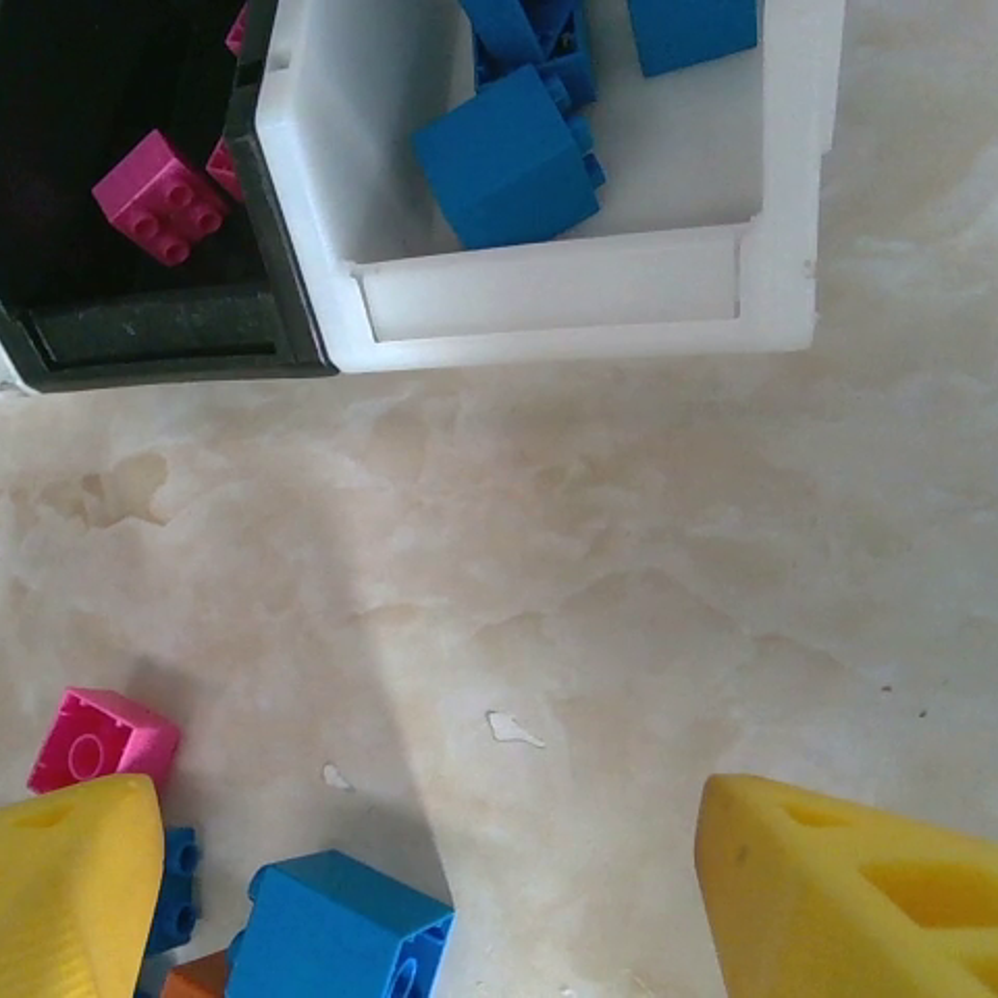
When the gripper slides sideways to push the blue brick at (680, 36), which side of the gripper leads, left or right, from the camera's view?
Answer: Right
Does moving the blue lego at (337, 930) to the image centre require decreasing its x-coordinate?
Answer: No
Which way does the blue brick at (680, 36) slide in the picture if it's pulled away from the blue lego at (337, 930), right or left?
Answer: Right
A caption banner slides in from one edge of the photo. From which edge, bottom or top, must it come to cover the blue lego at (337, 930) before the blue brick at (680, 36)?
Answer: Bottom
